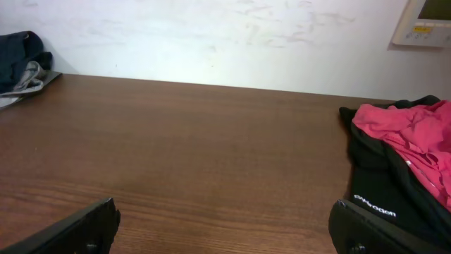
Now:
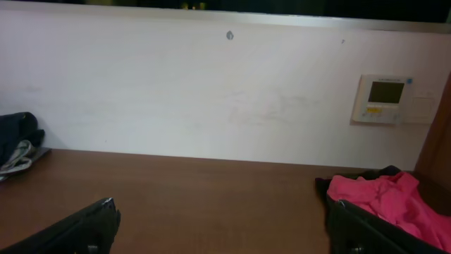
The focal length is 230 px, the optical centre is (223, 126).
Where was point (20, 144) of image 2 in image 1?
[29, 65]
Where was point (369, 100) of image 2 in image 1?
[419, 17]
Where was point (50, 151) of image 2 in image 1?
[61, 75]
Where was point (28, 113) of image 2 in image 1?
[31, 32]
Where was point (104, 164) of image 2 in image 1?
[117, 89]
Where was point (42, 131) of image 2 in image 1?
[49, 54]
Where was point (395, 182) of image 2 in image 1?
[433, 111]
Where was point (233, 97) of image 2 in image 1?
[254, 14]
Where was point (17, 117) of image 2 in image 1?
[20, 36]
